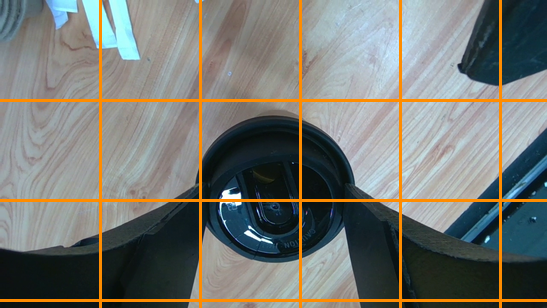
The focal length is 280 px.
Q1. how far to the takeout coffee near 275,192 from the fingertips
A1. 1.1 cm.

